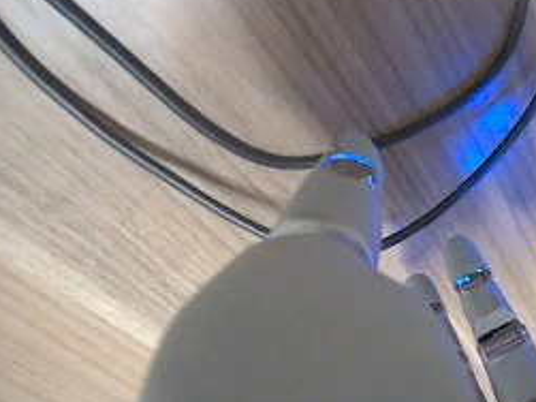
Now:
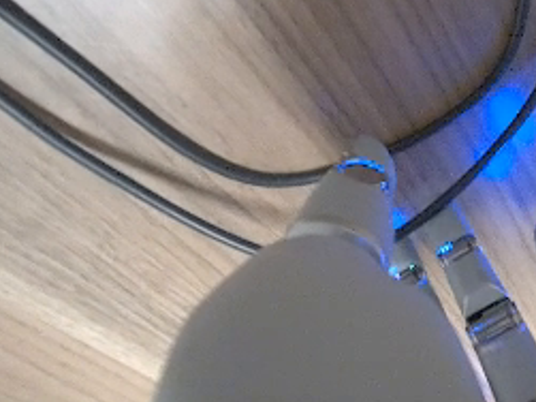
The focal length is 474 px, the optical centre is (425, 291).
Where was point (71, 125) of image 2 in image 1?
[101, 104]
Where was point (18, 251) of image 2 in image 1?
[44, 224]
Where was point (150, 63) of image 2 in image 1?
[177, 47]
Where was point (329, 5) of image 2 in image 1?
out of view
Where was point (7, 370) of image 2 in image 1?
[27, 343]
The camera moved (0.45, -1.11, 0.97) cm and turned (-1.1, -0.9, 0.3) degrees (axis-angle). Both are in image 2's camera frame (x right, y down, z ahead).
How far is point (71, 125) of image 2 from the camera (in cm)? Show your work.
Same point in image 1: (101, 104)
Lens distortion: small, but non-square pixels can throw off triangulation
Estimated depth: about 13.6 cm
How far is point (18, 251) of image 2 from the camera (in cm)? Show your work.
Same point in image 1: (44, 224)
Lens distortion: small, but non-square pixels can throw off triangulation
Estimated depth: about 15.1 cm
